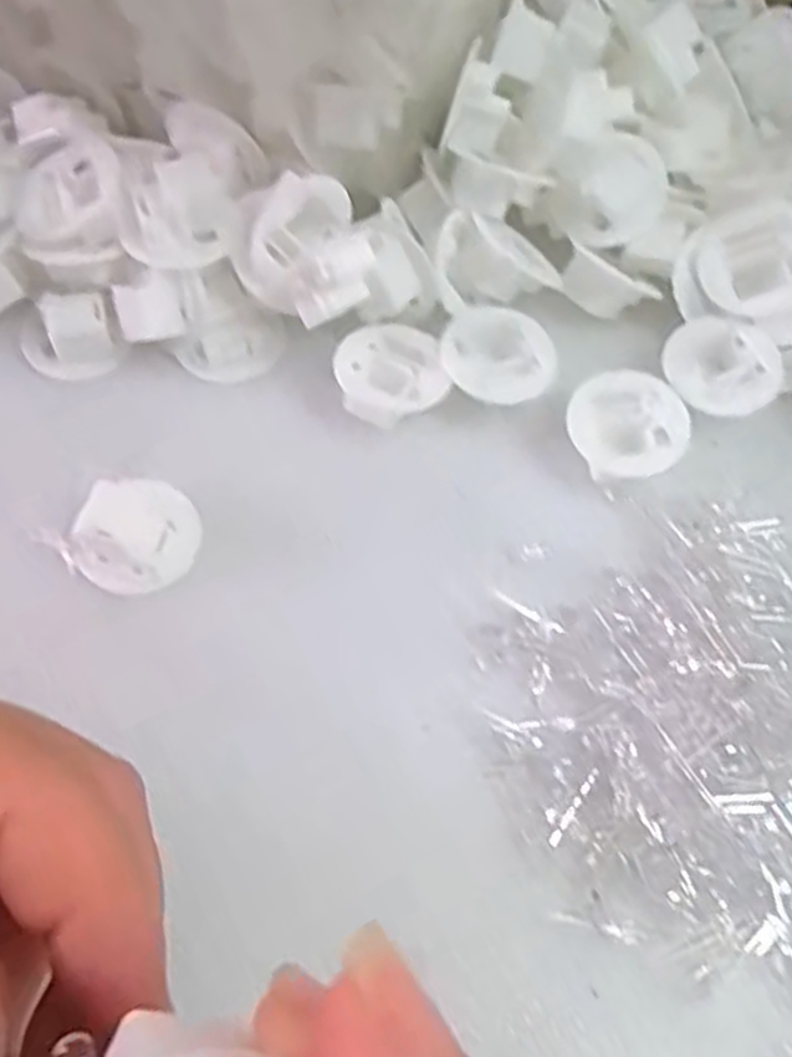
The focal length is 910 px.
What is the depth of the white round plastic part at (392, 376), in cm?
26.1
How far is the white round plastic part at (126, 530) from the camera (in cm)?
24.0
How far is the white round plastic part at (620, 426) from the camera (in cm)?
25.5
